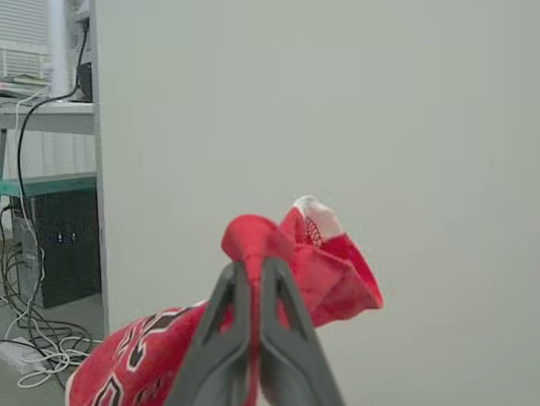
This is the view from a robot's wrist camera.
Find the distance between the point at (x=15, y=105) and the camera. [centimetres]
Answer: The depth is 114.1 centimetres.
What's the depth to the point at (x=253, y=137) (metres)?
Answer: The depth is 0.655 metres.
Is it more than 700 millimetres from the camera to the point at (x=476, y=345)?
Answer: No
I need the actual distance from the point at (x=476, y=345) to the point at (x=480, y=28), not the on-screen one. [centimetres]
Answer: I get 33.4 centimetres.
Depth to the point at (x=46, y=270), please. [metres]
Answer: Close to 1.477 metres.
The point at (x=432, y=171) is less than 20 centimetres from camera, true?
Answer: No
